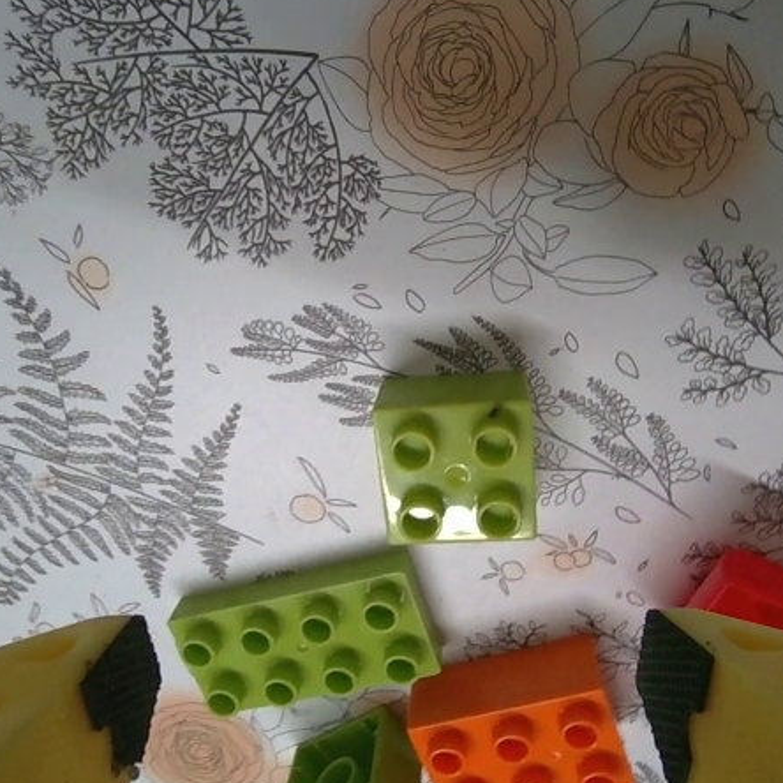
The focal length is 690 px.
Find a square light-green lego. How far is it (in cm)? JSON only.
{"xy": [457, 455], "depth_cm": 13.9}
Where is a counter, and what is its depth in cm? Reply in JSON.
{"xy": [36, 171], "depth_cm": 14.7}
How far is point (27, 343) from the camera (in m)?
0.161
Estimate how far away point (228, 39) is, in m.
0.134
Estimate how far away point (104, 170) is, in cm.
14.5
